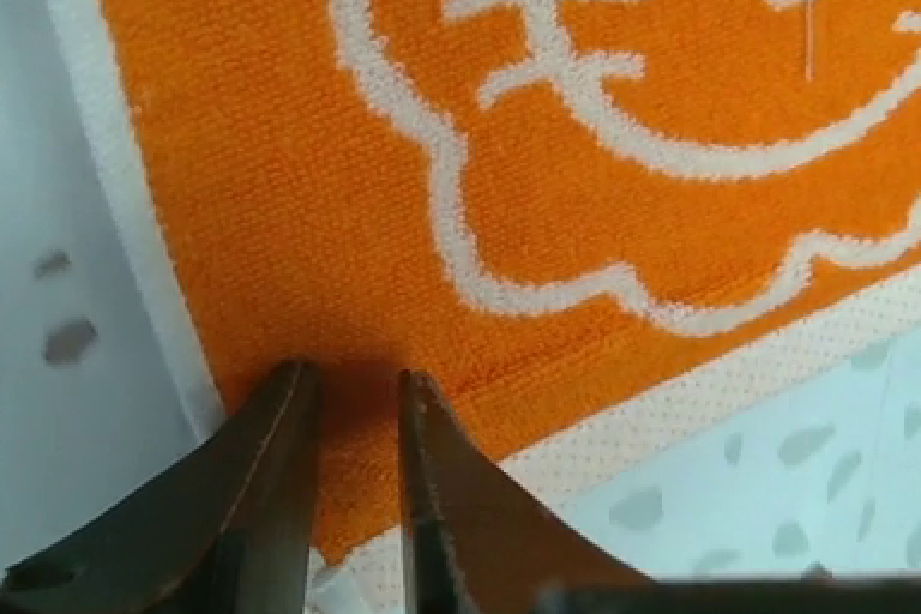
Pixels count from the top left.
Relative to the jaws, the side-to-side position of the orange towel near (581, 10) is 4 cm right.
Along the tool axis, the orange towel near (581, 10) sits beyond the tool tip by 4 cm.
